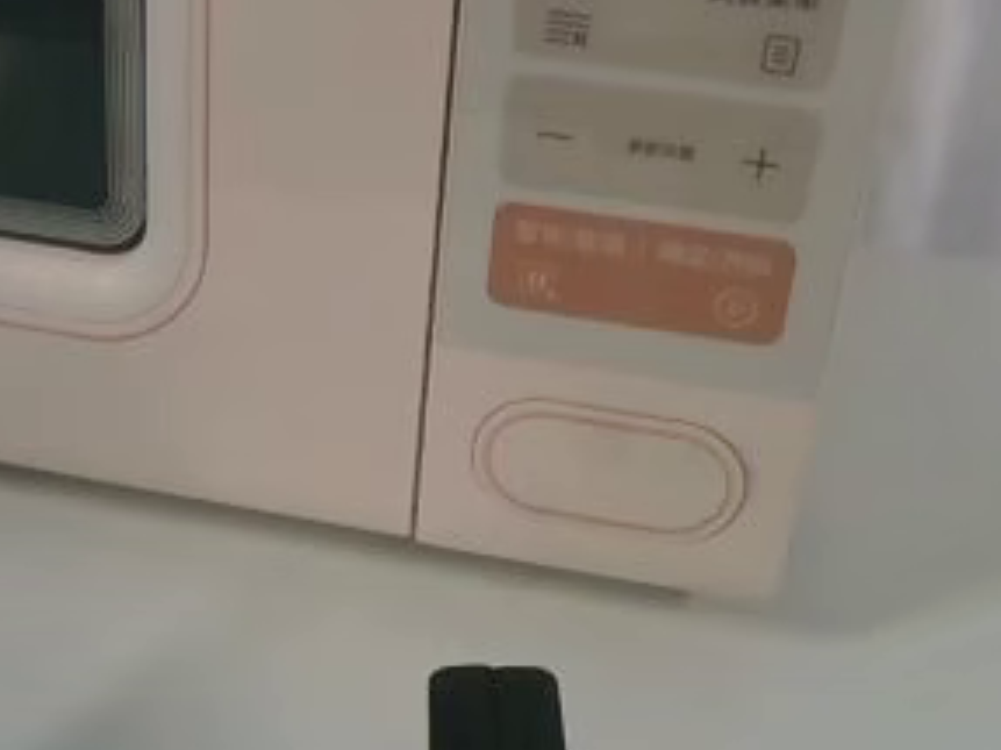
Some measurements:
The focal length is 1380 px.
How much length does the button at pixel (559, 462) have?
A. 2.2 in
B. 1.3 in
A
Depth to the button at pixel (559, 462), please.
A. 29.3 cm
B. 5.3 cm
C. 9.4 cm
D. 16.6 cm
A
